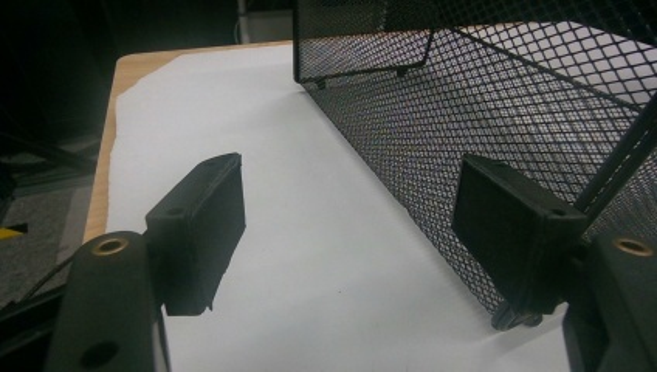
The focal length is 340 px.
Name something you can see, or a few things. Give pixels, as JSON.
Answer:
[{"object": "basket wall", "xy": [495, 117]}]

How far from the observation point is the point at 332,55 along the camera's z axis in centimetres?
34.9

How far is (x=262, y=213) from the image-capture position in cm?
23.0

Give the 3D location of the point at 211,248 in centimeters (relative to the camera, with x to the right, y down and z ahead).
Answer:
(-3.0, 1.6, 8.5)

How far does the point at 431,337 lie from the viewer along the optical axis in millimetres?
167

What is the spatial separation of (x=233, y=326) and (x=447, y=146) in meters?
0.23

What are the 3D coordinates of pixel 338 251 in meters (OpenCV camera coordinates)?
(0.006, 0.040, 0.207)

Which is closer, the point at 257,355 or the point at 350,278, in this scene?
the point at 257,355

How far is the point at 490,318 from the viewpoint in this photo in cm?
17.6

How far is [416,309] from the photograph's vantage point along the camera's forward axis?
0.18 m

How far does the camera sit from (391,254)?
8.12 inches

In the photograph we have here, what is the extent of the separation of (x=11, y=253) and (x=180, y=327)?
1.20 m

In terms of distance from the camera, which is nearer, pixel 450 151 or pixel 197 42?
pixel 450 151

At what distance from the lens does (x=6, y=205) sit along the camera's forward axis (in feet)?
3.63

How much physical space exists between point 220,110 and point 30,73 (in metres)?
1.32

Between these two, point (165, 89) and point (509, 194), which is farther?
point (165, 89)

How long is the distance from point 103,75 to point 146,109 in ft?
4.02

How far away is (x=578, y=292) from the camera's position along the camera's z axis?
7.2cm
